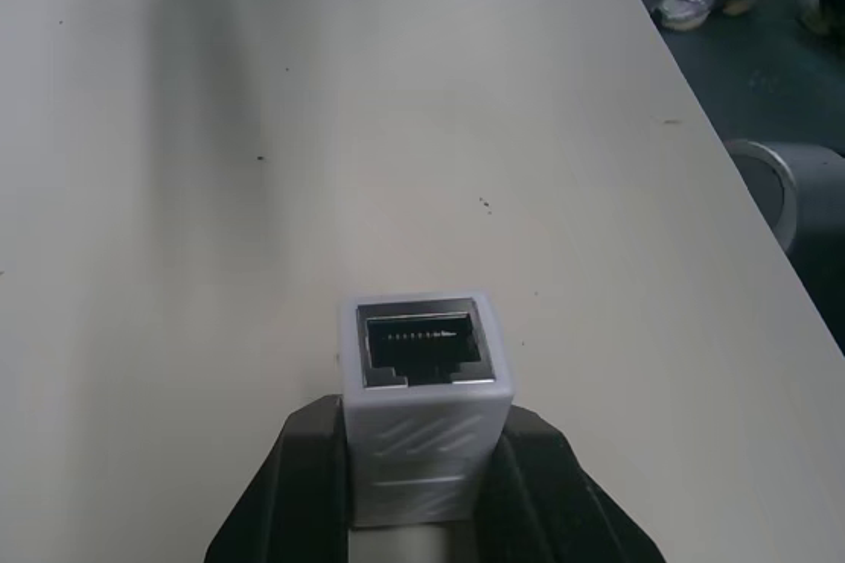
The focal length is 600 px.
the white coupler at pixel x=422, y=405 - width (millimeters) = 20
